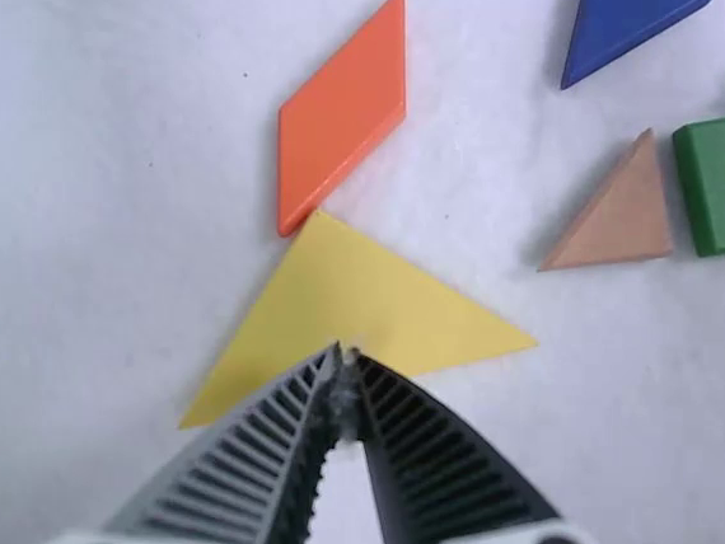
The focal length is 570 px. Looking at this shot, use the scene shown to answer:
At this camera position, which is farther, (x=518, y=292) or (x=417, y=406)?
(x=518, y=292)

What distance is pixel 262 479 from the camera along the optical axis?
89mm

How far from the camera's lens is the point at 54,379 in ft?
0.530

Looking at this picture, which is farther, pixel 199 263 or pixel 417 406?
pixel 199 263

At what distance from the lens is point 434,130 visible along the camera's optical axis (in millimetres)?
157

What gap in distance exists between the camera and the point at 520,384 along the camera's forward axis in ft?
0.491

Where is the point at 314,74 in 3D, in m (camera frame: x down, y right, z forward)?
(-0.055, -0.013, 0.161)

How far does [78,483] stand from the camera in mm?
159

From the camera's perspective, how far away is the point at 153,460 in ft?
0.518

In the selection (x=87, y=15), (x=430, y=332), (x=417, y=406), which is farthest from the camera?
(x=87, y=15)

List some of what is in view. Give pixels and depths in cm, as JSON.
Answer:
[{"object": "orange parallelogram", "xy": [341, 115], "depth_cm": 15.1}, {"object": "large yellow triangle", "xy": [359, 308], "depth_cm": 14.6}, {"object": "dark blue triangle", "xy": [634, 8], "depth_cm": 14.5}, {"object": "small tan triangle", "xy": [620, 212], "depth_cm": 14.4}]

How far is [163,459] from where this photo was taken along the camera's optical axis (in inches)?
6.21

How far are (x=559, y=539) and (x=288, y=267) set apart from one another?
0.307 ft

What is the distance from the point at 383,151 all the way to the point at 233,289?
5.6cm

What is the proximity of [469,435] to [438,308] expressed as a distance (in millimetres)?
52

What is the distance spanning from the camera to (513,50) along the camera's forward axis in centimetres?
15.6

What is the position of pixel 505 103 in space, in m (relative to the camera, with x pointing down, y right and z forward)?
(-0.046, 0.039, 0.155)

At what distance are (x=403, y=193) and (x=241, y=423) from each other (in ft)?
0.268
